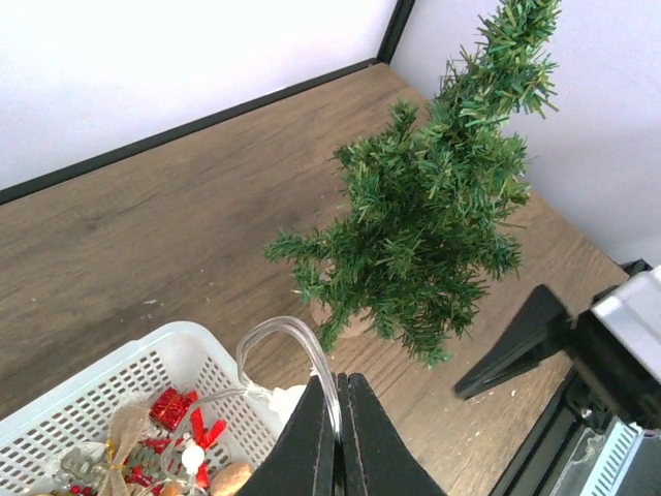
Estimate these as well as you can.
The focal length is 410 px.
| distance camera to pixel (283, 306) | 0.57 meters. |
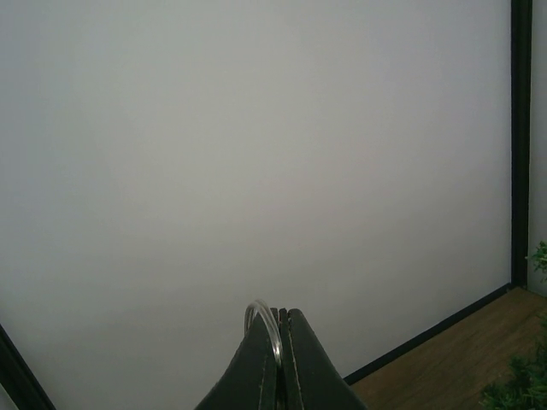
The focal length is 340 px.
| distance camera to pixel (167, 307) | 0.64 meters. |
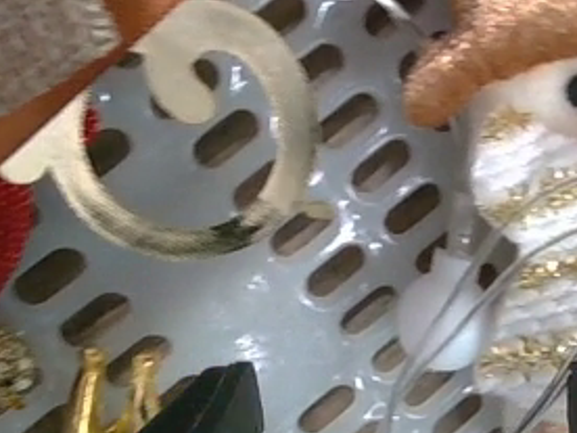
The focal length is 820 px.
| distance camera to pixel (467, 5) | 0.11 meters. |
